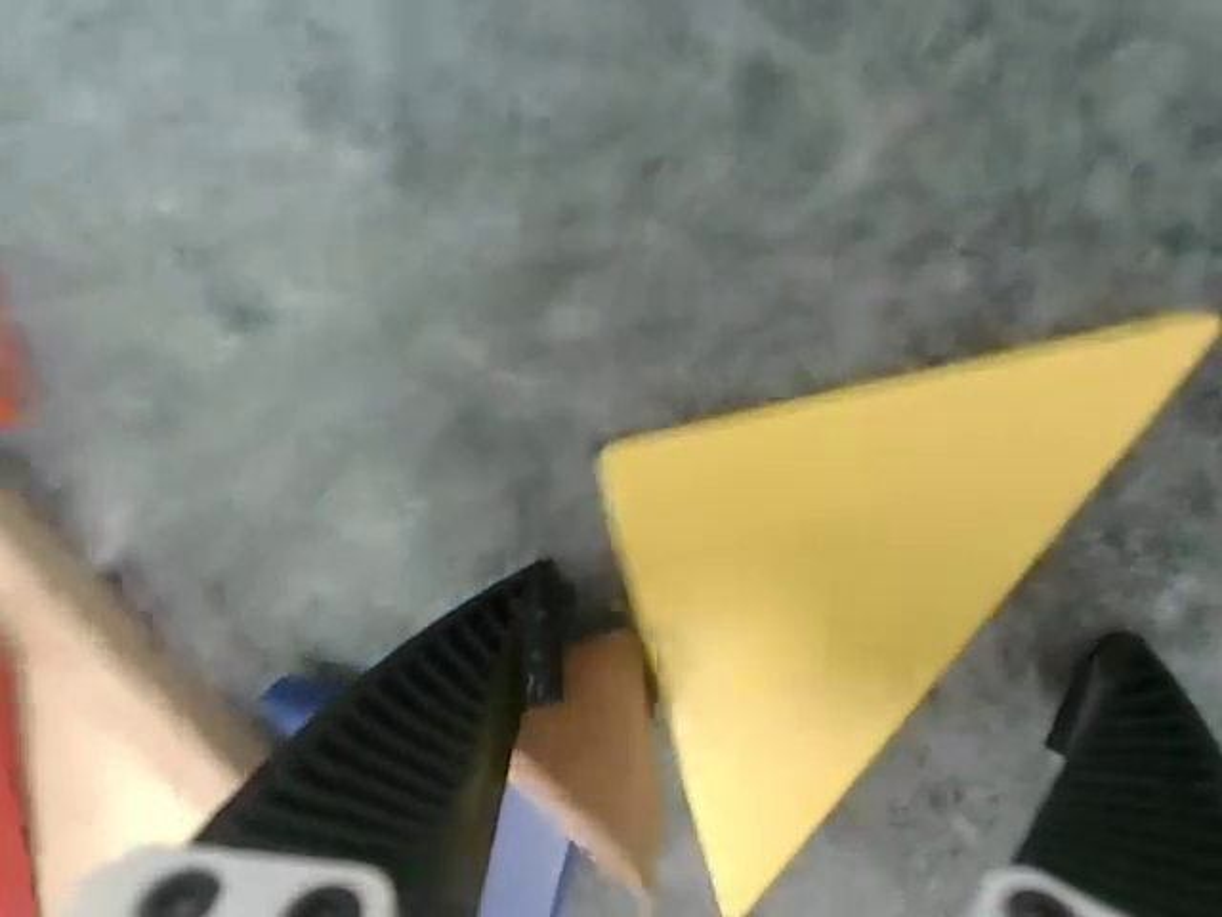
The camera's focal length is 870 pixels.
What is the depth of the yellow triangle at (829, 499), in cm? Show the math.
Physical size ≈ 4.2 cm
Edges: (727, 415), (980, 624)
Apparent size = √((980 - 727)² + (624 - 415)²) = 328 px
Depth = focal length · physical size / apparent size = 870 · 4.2 / 328 = 11.1 cm
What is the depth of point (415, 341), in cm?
11.4
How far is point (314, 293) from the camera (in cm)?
11.3
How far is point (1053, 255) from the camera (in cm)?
9.9
